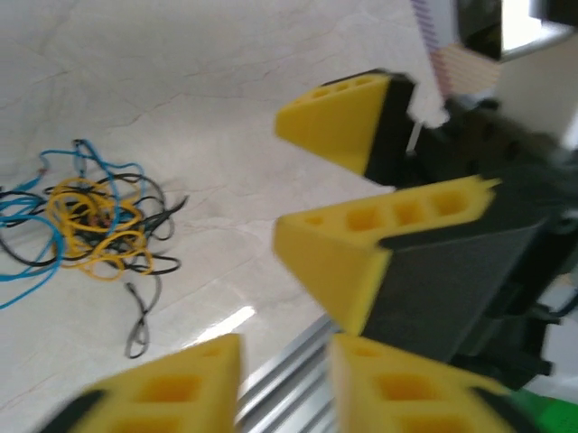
**Question:** Estimate the distance from the camera to the surface at (131, 263).
**Answer:** About 262 mm.

**Question:** Give me the difference in range between the surface at (219, 50) and the surface at (419, 403), the first being farther.
**Answer:** It's 261 mm deeper.

**Question:** Say the depth of the surface at (295, 368).
**Answer:** It's 332 mm away.

**Question:** Hey, which is nearer the camera, the surface at (111, 307) or the surface at (315, 293)?
**Answer:** The surface at (315, 293), I think.

**Question:** Distance of the surface at (178, 316) from the lens?
**Answer:** That's 280 mm.

